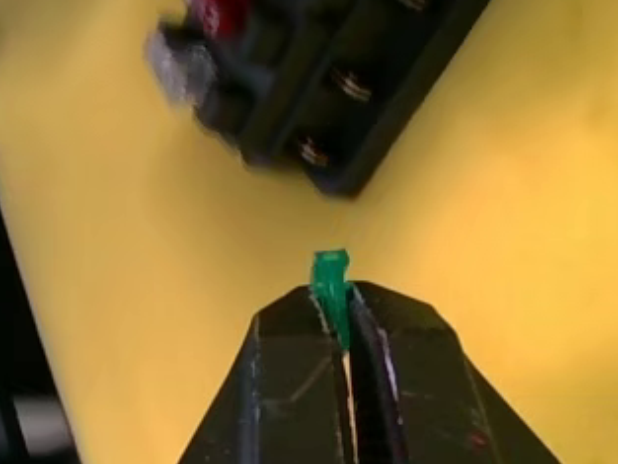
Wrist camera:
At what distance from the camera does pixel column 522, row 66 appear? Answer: 14 centimeters
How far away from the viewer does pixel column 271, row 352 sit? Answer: 8 centimeters
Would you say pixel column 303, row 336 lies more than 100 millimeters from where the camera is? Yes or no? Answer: no
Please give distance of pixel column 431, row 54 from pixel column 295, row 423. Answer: 9 centimeters
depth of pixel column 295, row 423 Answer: 7 centimeters
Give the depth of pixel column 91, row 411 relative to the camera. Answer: 22 centimeters
